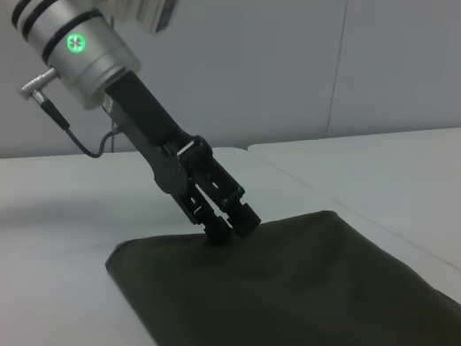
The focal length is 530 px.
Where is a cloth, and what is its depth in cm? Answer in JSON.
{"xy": [296, 308], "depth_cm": 40.3}
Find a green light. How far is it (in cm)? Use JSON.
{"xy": [76, 41], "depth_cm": 43.5}
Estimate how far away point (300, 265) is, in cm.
46.5
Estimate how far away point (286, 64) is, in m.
0.881
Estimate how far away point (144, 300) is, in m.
0.402
